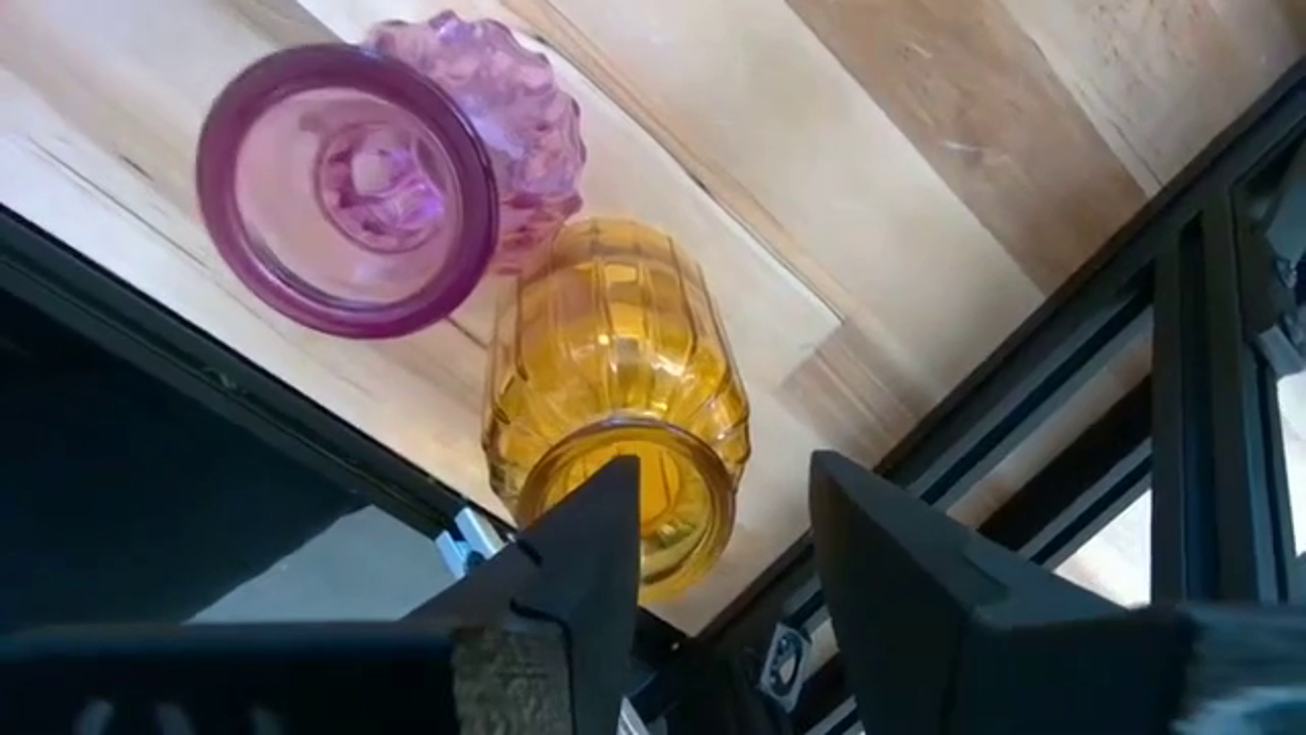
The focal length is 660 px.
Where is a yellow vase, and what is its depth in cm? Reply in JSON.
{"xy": [615, 384], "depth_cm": 11.5}
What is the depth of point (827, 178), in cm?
20.0
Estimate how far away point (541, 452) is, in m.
0.111
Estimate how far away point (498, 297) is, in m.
0.191
